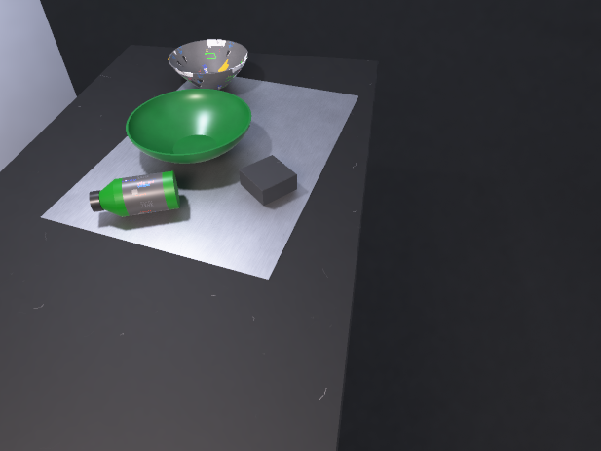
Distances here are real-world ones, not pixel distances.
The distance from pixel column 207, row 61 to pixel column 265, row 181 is 443mm.
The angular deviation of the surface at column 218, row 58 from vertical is 41°.
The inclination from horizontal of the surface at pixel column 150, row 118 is 47°.
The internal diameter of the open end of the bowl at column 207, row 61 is 156mm.
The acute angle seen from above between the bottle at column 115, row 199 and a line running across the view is 13°.
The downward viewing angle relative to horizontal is 44°.
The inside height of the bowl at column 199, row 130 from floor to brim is 56mm.
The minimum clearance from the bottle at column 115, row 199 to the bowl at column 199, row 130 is 23mm.
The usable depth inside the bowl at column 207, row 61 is 52mm.
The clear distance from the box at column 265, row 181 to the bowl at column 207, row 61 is 252mm.
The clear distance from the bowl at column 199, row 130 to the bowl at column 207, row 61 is 56mm.
